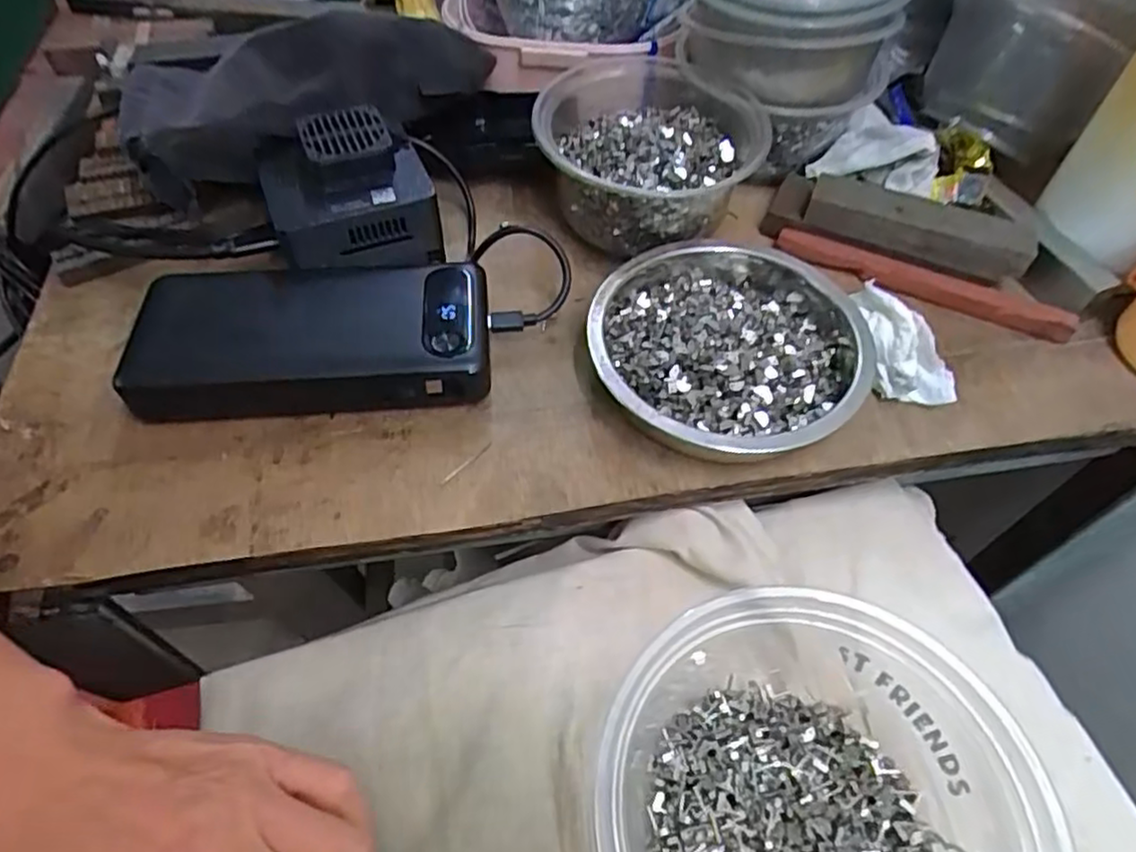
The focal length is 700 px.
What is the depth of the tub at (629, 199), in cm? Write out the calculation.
Edge pixels: (532, 131), (771, 131)
Actual size ≈ 12.6 cm
Size in pixels = 771 - 532 = 239 px
Distance from the camera = focal length × actual size / size in pixels = 700 × 12.6 / 239 = 36.9 cm
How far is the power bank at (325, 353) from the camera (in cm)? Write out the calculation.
Edge pixels: (121, 353), (488, 334)
Actual size ≈ 16.8 cm
Size in pixels = √((488 - 121)² + (353 - 334)²) = 367 px
Distance from the camera = focal length × actual size / size in pixels = 700 × 16.8 / 367 = 32.0 cm
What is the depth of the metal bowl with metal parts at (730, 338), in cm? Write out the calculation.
Edge pixels: (588, 352), (876, 352)
Actual size ≈ 13.1 cm
Size in pixels = 876 - 588 = 288 px
Distance from the camera = focal length × actual size / size in pixels = 700 × 13.1 / 288 = 31.8 cm
